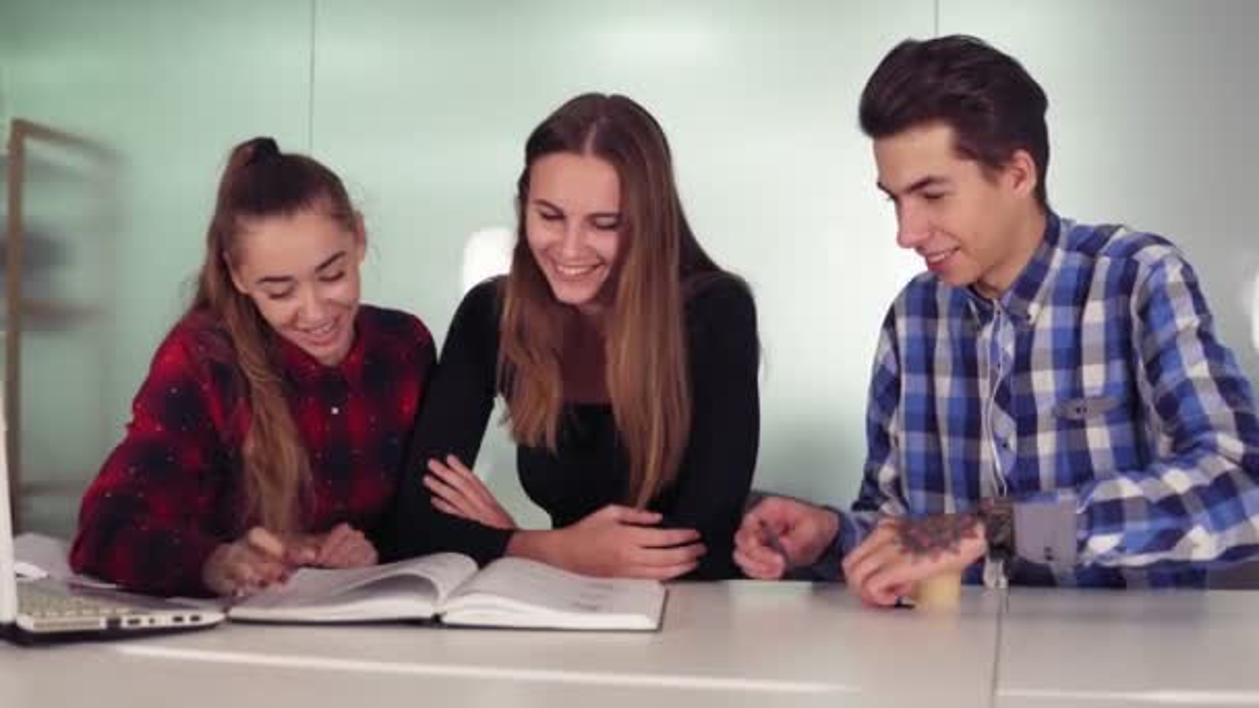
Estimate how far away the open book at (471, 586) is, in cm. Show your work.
Edge pixels: (257, 594), (666, 605)
True size ≈ 36.4 cm
Size in pixels = √((666 - 257)² + (605 - 594)²) = 409 px
Focal length ≈ 1620 px
Distance from the camera = focal length × true size / size in pixels = 1620 × 36.4 / 409 = 144.2 cm
